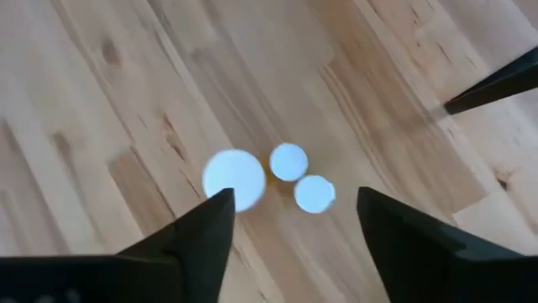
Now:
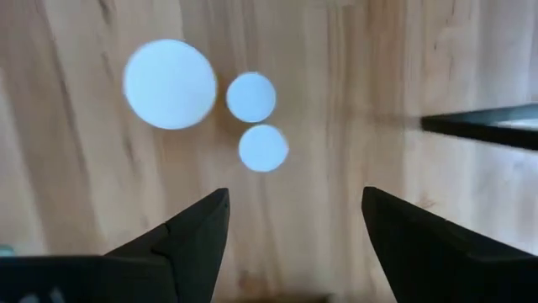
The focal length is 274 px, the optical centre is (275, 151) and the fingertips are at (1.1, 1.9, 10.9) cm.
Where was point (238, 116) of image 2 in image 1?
[284, 179]
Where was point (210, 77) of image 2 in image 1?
[255, 162]
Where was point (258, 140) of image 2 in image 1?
[307, 190]
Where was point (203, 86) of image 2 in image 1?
[252, 170]
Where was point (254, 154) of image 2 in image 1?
[309, 200]
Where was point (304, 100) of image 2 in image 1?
[336, 143]
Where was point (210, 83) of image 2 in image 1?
[257, 167]
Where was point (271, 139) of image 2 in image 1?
[316, 184]
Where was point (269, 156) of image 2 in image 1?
[321, 197]
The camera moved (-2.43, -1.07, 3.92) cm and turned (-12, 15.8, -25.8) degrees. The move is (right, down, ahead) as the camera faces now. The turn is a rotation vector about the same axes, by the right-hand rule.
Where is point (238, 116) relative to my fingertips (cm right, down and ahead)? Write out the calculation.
In image 1: (284, 179)
Lens distortion: small
Corrected for the turn = (284, 179) rotated by (12, -15.8, 25.8) degrees = (209, 107)
Shift in x = 209 - 238 = -29 px
Pixels from centre = 209 - 275 = -66 px
Depth = (focal length * move right - pixels from centre * move ahead) / shift = (274 * (-2.43) - (-66) * 3.92) / (-29) = (-665.82 - (-258.72)) / (-29) = -407.1 / (-29) = 14.0 cm
Right of the camera = (x - centre x) * depth / focal length = (238 - 275) * 14.0 / 274 = -1.9 cm
Down from the camera = (y - centre y) * depth / focal length = (116 - 151) * 14.0 / 274 = -1.8 cm
From the fingertips = (right, down, depth) - fingertips = (-1.9, -1.8, 14.0) - (1.1, 1.9, 10.9) = (-3.0, -3.7, 3.1) cm
Between the fingers? no
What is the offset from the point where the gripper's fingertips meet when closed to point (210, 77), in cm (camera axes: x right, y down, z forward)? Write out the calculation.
In image 1: (255, 162)
Lens distortion: small
Corrected for the turn = (255, 162) rotated by (12, -15.8, 25.8) degrees = (187, 76)
Shift in x = 187 - 210 = -23 px
Pixels from centre = 187 - 275 = -88 px
Depth = (focal length * move right - pixels from centre * move ahead) / shift = (274 * (-2.43) - (-88) * 3.92) / (-23) = (-665.82 - (-344.96)) / (-23) = -320.86 / (-23) = 14.0 cm
Right of the camera = (x - centre x) * depth / focal length = (210 - 275) * 14.0 / 274 = -3.3 cm
Down from the camera = (y - centre y) * depth / focal length = (77 - 151) * 14.0 / 274 = -3.8 cm
From the fingertips = (right, down, depth) - fingertips = (-3.3, -3.8, 14.0) - (1.1, 1.9, 10.9) = (-4.4, -5.7, 3.1) cm
Between the fingers? no
